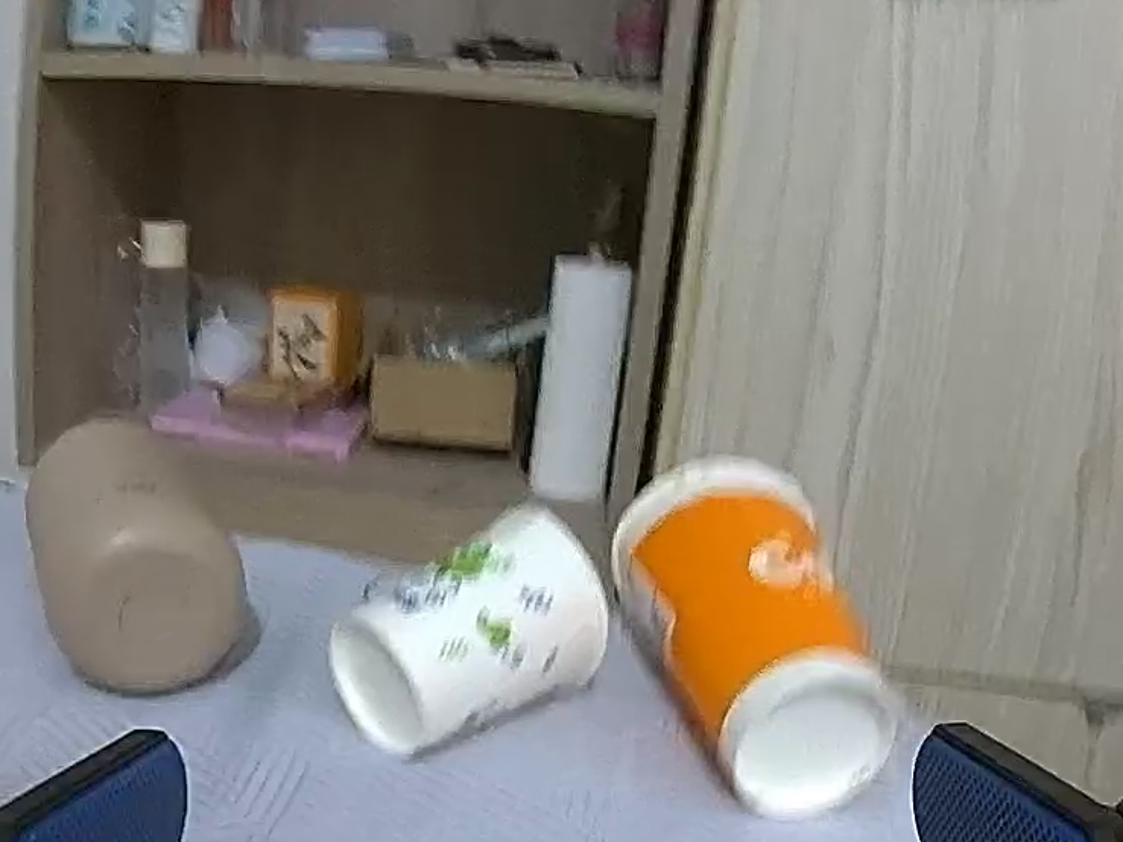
Q1. Ignore everything else; how wide is the orange cup near (x=714, y=557)?
a. 15.3 cm
b. 71.8 cm
c. 33.2 cm
d. 7.1 cm
A1. d. 7.1 cm

Q2. The wardrobe near (x=1044, y=275) from the orange cup near (x=714, y=557), distance?
a. 39.0 cm
b. 65.5 cm
c. 23.2 cm
d. 110.0 cm
A2. a. 39.0 cm

Q3. Find the depth of the wardrobe near (x=1044, y=275).
a. 66.5 cm
b. 119.1 cm
c. 213.4 cm
A3. a. 66.5 cm

